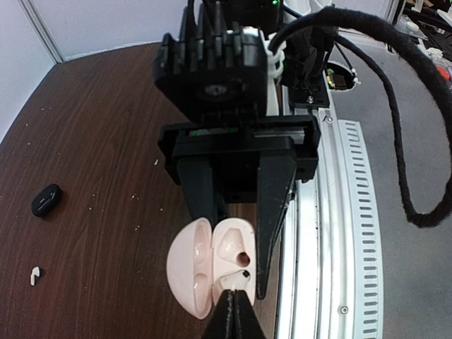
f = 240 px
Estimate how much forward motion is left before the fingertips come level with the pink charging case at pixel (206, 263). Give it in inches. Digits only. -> 0.6
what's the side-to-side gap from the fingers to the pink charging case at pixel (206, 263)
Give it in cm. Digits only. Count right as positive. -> -1.3
